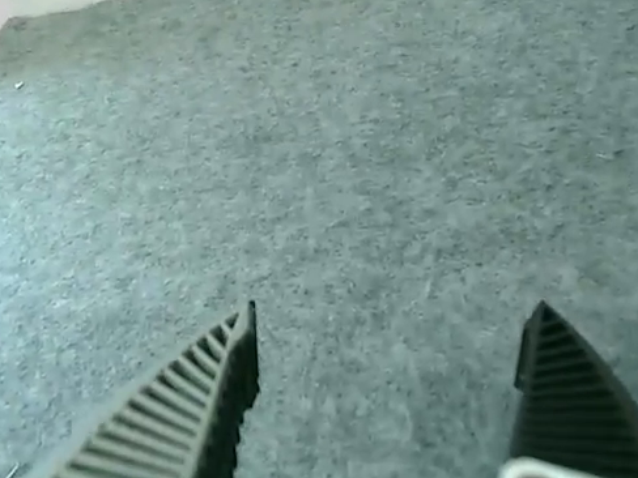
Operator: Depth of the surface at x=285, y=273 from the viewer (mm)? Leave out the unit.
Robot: 268
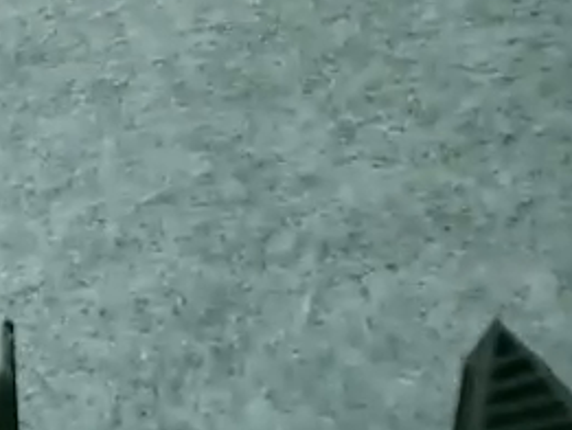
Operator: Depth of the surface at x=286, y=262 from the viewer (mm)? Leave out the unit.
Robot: 259
